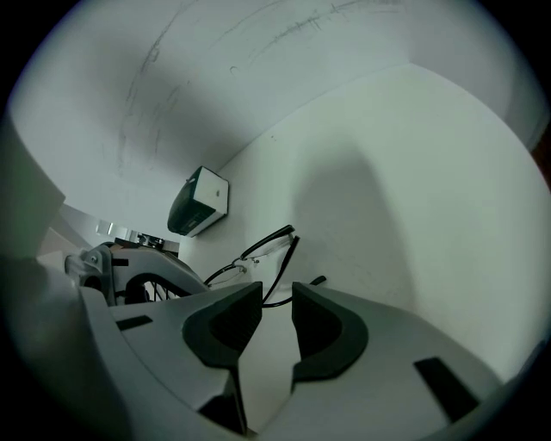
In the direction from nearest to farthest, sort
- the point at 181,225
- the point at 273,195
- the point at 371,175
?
the point at 371,175, the point at 273,195, the point at 181,225

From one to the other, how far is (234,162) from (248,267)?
0.253 m

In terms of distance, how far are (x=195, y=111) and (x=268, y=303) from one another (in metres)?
0.361

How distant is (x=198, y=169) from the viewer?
8.61 inches

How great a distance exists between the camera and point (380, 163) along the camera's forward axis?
108mm

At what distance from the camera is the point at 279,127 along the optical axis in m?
0.232

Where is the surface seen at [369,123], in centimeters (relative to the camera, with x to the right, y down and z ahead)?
(11.8, -12.4, 12.2)

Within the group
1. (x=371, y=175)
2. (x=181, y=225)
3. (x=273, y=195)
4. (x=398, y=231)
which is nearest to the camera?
(x=398, y=231)

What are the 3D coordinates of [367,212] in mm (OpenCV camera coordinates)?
(83, -7, 106)

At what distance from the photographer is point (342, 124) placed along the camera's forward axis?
14.7 centimetres

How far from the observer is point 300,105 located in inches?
8.24

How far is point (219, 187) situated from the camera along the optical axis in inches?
9.58

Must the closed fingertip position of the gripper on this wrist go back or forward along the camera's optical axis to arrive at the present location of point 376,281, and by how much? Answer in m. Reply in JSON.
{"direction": "back", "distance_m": 0.021}

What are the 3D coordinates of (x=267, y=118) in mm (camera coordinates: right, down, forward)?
(-22, -214, 231)

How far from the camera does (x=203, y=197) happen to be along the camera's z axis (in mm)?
206

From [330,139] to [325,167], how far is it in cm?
4.7

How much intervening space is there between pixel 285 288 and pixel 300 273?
1.00 inches

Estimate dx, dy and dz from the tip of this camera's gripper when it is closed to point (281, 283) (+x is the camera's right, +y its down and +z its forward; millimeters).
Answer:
(11, 19, 31)

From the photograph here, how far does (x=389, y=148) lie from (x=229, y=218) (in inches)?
10.27

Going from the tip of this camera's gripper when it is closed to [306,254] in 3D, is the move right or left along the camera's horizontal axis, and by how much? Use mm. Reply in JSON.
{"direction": "right", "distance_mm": 37}

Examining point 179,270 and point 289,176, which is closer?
point 179,270

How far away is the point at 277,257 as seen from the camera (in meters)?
0.151

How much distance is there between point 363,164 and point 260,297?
16.5cm

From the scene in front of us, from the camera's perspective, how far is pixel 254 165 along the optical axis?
238mm

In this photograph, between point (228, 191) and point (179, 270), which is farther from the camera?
point (228, 191)

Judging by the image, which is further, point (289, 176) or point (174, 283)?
point (289, 176)

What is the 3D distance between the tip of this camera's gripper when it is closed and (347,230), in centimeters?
8.5
